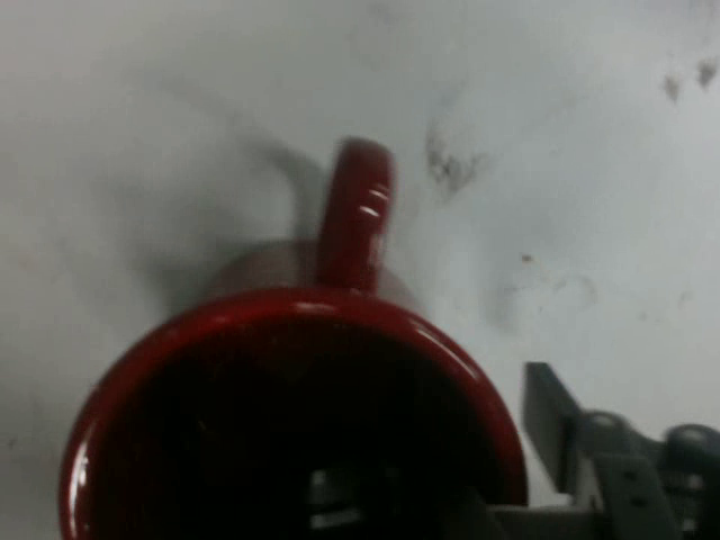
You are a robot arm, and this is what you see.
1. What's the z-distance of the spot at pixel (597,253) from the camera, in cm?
21.8 centimeters from the camera.
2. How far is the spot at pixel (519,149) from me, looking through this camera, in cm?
Estimated at 20.8 centimeters.
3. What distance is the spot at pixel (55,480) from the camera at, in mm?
It's about 225 millimeters away.
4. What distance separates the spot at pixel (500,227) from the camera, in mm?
Depth: 214 millimeters.
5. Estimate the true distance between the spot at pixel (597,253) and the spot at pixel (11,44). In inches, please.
I get 7.2 inches.
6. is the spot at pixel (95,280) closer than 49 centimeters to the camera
yep
